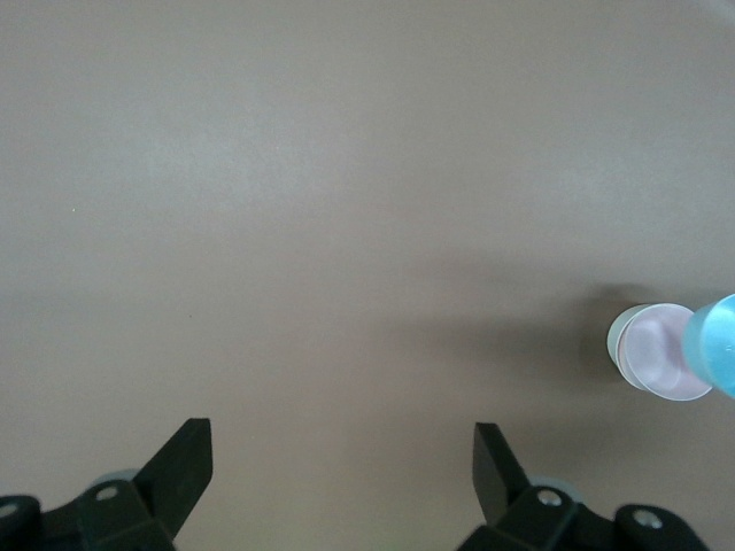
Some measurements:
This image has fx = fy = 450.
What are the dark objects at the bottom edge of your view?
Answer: They are the fingers of my gripper.
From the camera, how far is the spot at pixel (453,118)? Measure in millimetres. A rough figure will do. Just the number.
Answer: 569
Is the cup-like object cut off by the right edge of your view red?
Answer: No, it's light blue.
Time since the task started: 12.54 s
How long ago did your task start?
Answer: My task started 12.54 seconds ago.
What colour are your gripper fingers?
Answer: My gripper fingers are black.
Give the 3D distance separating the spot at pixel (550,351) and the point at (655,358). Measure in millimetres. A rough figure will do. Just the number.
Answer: 132
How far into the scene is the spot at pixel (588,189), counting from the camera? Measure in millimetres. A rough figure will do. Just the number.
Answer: 583
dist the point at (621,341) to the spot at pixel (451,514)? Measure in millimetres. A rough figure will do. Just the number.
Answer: 346
